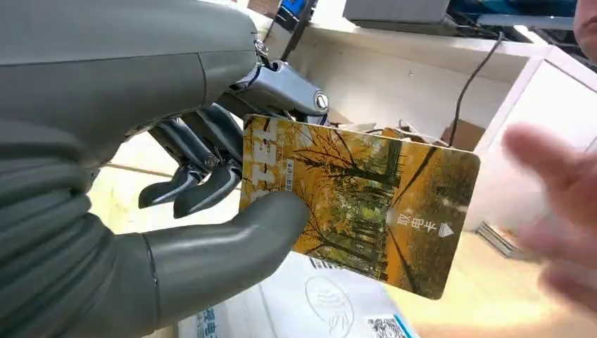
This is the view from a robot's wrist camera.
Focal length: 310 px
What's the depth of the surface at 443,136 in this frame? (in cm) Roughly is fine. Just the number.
65

